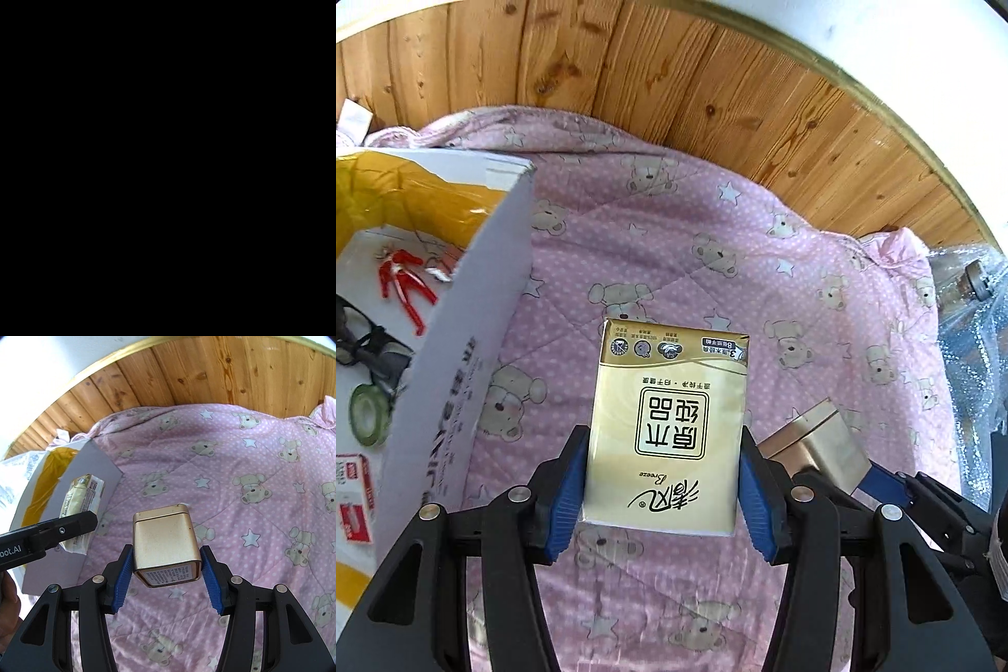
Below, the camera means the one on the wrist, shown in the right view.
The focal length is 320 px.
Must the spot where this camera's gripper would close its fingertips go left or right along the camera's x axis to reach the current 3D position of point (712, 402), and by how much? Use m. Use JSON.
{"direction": "right", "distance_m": 0.019}

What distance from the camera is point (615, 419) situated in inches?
3.97

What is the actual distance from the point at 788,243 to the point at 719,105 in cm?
19.1

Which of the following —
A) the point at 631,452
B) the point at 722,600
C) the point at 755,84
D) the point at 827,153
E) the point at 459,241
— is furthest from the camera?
the point at 827,153

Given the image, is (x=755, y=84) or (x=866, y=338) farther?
(x=866, y=338)

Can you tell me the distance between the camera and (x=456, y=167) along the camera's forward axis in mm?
155

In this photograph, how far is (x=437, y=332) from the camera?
109mm

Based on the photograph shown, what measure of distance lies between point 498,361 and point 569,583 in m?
0.18

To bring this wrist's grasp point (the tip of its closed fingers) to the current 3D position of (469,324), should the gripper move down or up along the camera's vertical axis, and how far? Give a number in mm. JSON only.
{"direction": "up", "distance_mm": 48}

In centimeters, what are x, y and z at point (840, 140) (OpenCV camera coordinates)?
(20.7, -24.0, 29.6)

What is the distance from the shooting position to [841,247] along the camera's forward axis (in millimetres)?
431

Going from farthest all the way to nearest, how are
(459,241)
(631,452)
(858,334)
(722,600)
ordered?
(858,334)
(459,241)
(722,600)
(631,452)

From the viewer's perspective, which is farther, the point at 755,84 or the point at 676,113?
the point at 676,113

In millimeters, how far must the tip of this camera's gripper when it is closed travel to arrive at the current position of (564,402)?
126

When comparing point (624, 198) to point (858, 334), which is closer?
point (624, 198)

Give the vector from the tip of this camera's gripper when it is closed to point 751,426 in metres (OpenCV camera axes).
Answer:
(0.077, 0.041, 0.145)

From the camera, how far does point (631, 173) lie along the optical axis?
30.6 cm

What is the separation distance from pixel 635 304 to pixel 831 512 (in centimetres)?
24.1

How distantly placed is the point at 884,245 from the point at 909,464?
1.103 ft

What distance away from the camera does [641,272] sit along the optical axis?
11.70 inches

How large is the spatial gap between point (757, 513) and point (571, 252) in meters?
0.27

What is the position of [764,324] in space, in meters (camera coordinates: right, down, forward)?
(0.098, -0.013, 0.325)

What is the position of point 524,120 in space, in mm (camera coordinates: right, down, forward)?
(-159, -241, 264)

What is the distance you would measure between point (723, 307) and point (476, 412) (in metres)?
0.24

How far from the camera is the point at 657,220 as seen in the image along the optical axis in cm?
33.0

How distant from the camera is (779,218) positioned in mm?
373

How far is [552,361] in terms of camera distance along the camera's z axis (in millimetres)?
237
